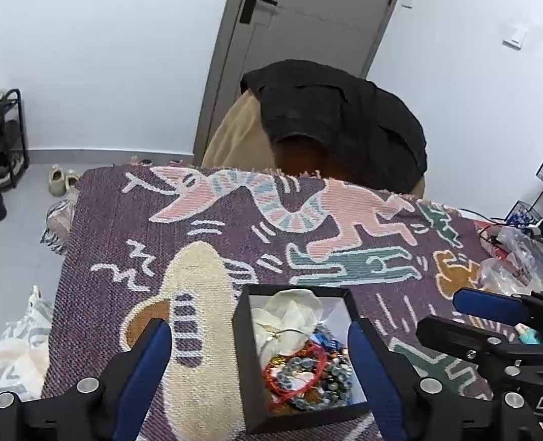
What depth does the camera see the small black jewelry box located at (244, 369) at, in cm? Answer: About 23.0 centimeters
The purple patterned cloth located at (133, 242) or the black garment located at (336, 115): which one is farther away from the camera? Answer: The black garment
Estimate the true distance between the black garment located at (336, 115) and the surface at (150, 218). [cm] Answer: About 46.3 centimeters
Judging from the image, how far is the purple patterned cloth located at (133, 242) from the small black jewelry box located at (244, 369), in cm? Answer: About 18.6 centimeters
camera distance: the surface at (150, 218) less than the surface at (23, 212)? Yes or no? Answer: Yes
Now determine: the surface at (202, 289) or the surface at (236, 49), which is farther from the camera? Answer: The surface at (236, 49)
